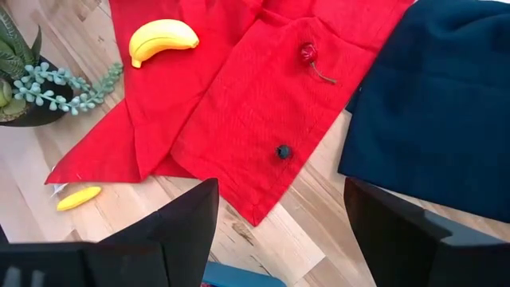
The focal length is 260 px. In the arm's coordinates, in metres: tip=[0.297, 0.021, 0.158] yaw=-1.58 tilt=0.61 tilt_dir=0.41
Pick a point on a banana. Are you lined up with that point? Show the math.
Banana: at (165, 34)
Where the gripper would land if lowered straight down: (315, 191)
Error right in the picture ≈ -0.167 m
Error up in the picture ≈ 0.185 m
Picture right, in the arm's axes = (cos(yaw), sin(yaw)) = (cos(-1.58), sin(-1.58)) = (-0.009, -1.000)
Picture up, in the arm's axes = (-sin(yaw), cos(yaw)) = (1.000, -0.009)
Move = error right × picture right + error up × picture up = -0.167 × (-0.009, -1.000) + 0.185 × (1.000, -0.009) = (0.187, 0.165) m
Target = tip + move = (0.297, 0.021) + (0.187, 0.165) = (0.484, 0.186) m
Distance to move = √(0.187² + 0.165²) = 0.249 m
Lined up (within 0.02 m)? 0.249 ≥ 0.02, so no
